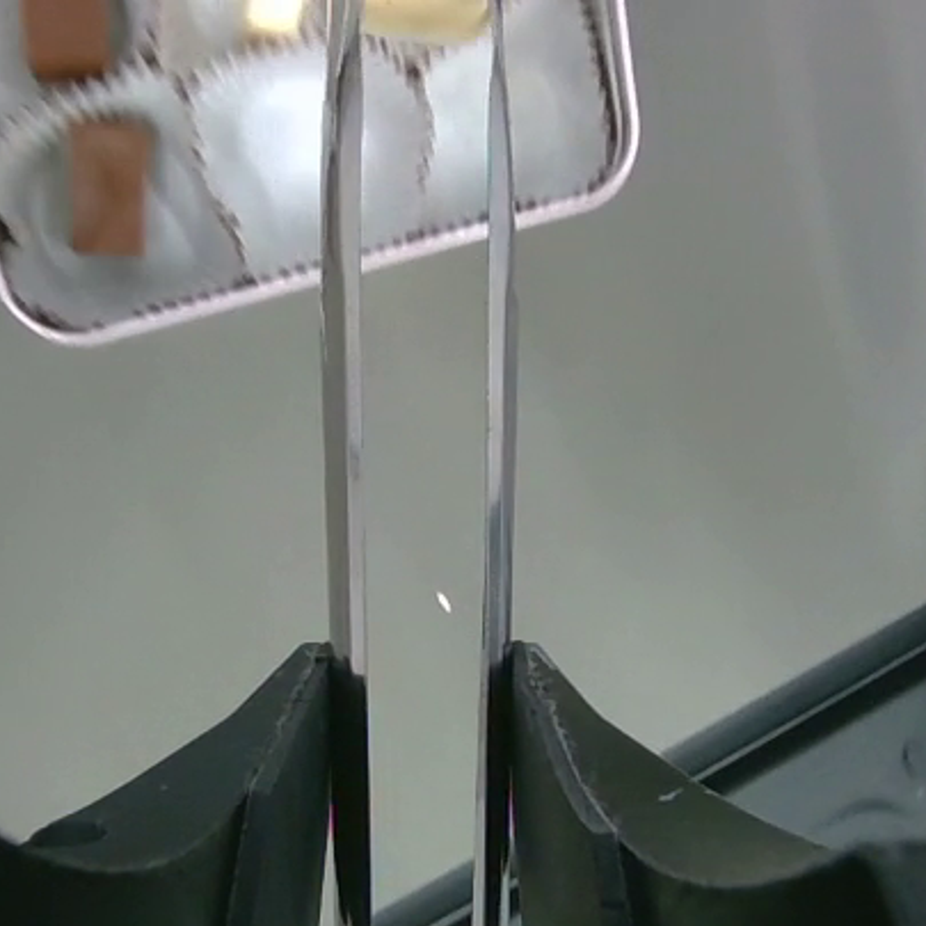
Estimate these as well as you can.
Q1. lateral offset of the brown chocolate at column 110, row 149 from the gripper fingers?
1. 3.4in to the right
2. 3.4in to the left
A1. 2. 3.4in to the left

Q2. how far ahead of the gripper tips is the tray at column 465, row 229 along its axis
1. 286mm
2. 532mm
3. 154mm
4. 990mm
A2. 3. 154mm

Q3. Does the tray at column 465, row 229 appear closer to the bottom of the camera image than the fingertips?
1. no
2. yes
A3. 1. no

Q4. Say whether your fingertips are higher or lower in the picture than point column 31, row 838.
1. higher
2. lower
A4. 1. higher

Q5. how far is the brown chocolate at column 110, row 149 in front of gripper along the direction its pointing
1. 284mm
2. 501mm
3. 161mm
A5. 3. 161mm

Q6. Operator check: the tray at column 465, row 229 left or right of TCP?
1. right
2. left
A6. 1. right

